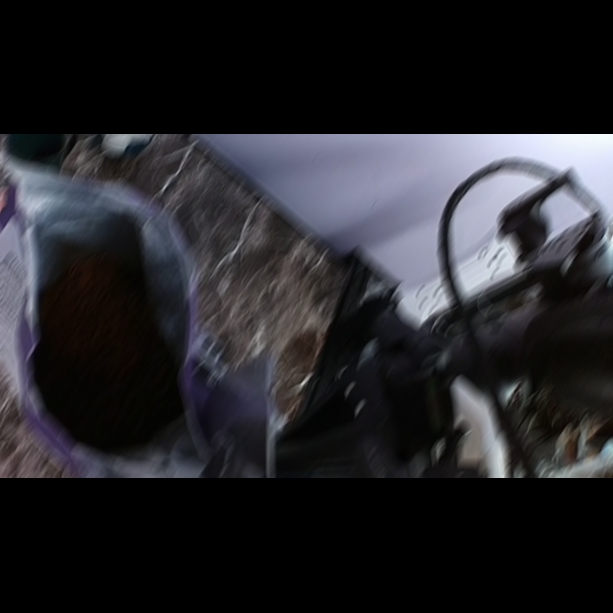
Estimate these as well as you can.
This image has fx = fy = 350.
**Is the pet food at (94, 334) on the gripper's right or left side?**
Left, no doubt.

